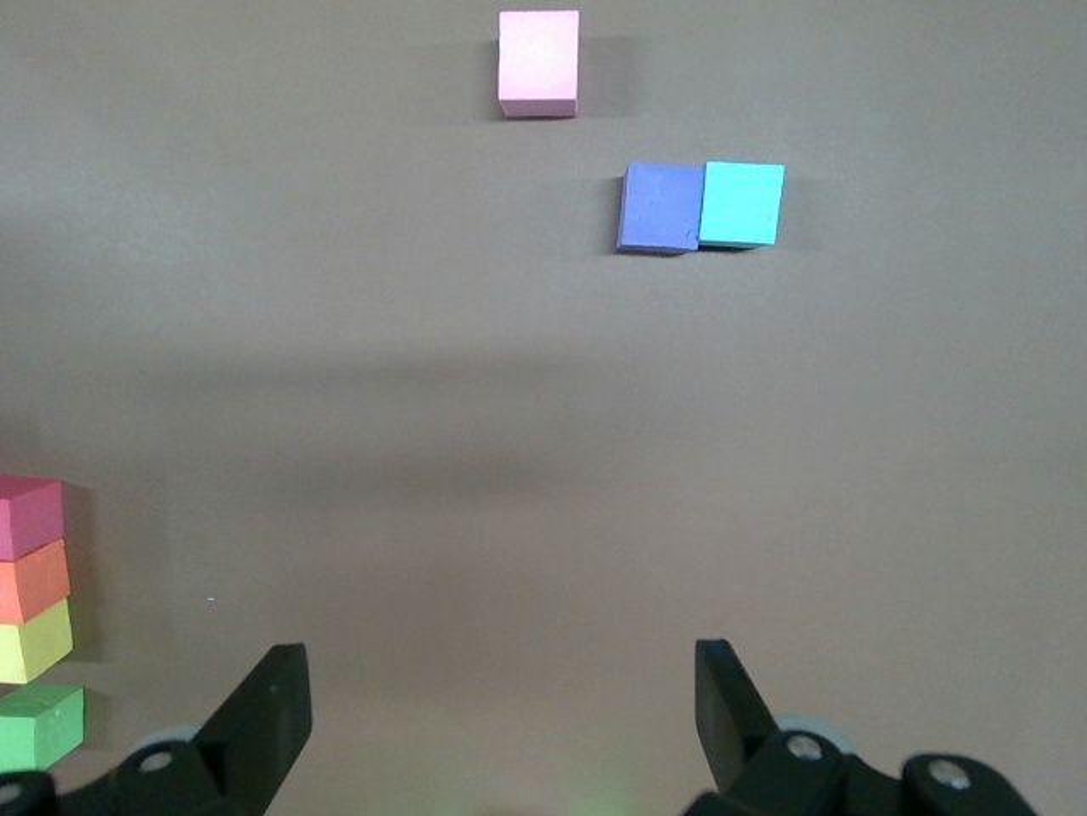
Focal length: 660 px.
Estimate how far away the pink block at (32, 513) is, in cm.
62.4
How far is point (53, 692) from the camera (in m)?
0.678
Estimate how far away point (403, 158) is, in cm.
56.4
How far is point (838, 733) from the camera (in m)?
0.645
